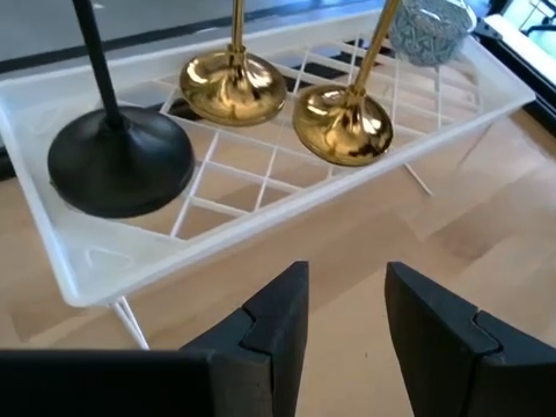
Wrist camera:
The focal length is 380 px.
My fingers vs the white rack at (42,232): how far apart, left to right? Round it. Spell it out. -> left: thirteen centimetres
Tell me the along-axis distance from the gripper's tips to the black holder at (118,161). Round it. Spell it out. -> eight centimetres
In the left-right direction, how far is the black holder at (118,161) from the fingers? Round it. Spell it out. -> left: ten centimetres
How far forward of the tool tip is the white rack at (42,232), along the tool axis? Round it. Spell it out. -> five centimetres
